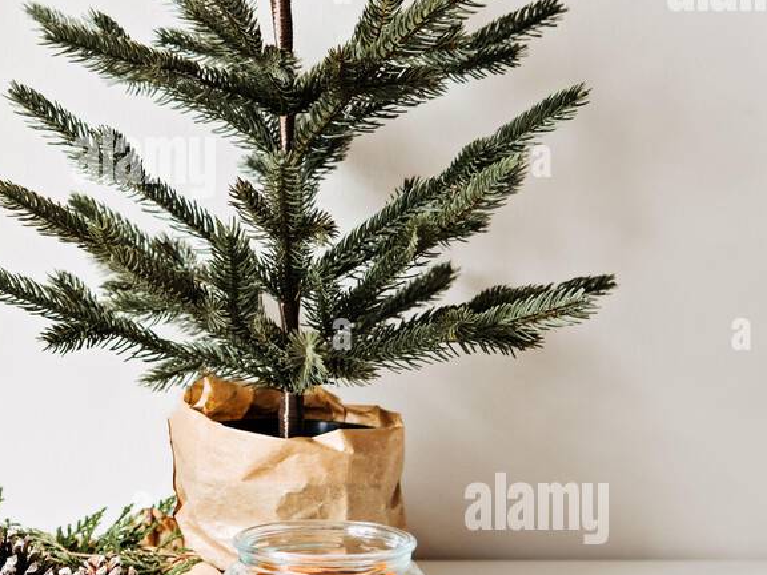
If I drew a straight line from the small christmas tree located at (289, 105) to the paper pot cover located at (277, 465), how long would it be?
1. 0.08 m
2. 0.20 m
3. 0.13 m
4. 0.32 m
2.
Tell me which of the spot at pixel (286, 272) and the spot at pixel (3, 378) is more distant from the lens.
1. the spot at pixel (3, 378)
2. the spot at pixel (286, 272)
1.
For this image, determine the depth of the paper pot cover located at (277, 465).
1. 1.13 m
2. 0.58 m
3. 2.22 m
1.
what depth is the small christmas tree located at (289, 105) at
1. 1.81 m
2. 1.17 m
2.
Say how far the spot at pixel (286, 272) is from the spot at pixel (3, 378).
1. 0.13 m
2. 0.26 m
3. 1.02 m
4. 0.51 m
2.
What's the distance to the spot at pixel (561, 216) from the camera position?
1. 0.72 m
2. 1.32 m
2.
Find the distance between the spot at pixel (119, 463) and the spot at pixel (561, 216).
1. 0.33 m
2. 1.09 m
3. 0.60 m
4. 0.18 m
1.
